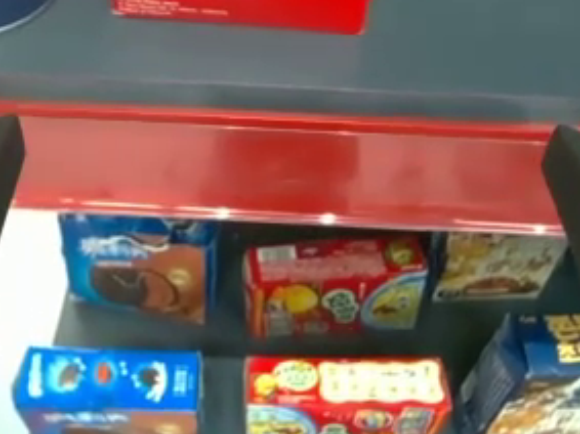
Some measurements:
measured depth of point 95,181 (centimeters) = 22.6
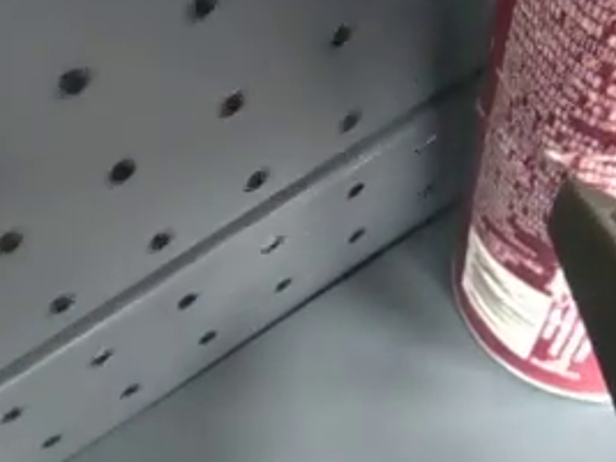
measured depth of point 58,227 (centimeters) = 13.5
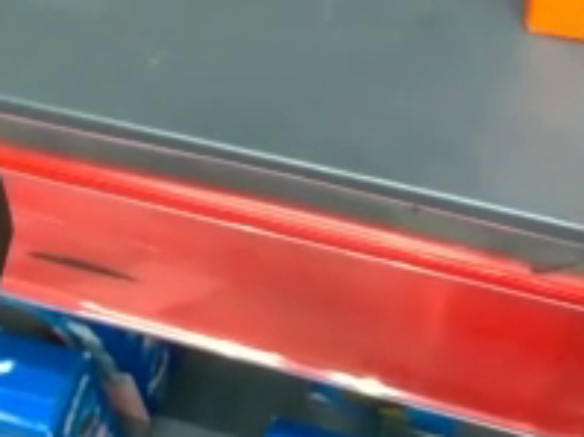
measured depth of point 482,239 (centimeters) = 19.7
